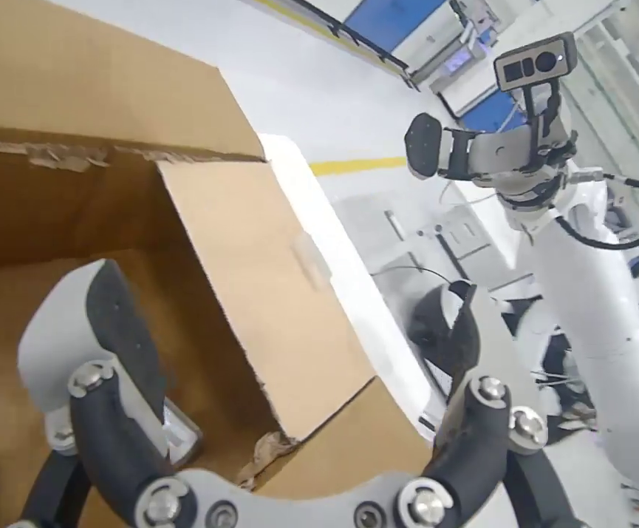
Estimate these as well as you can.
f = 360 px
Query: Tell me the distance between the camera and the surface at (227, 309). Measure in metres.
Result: 0.24 m
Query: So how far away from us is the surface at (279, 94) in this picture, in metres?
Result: 2.20 m
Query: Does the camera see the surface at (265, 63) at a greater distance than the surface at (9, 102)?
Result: yes
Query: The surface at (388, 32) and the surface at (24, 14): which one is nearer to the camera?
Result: the surface at (24, 14)
